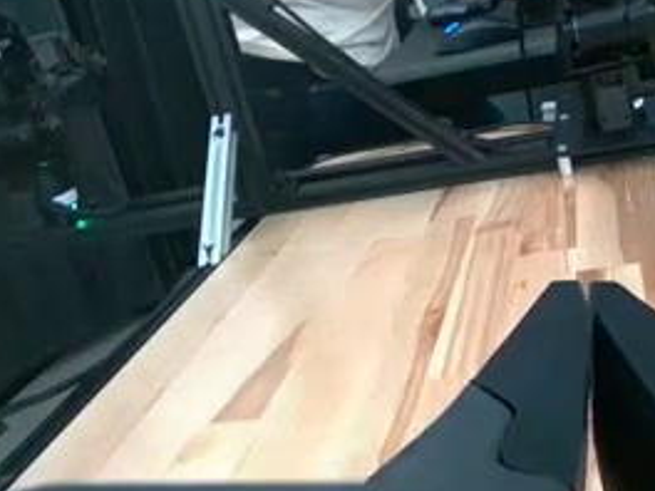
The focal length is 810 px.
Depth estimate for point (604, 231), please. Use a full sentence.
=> Along the camera's viewing axis, point (604, 231) is 57.3 centimeters out.
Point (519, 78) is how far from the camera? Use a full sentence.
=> Point (519, 78) is at a depth of 101.5 centimeters.
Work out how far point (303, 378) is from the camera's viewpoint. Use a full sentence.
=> The estimated depth of point (303, 378) from the camera is 50.9 centimeters.
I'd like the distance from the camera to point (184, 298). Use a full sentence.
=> From where the picture was taken, point (184, 298) is about 68.4 centimeters away.
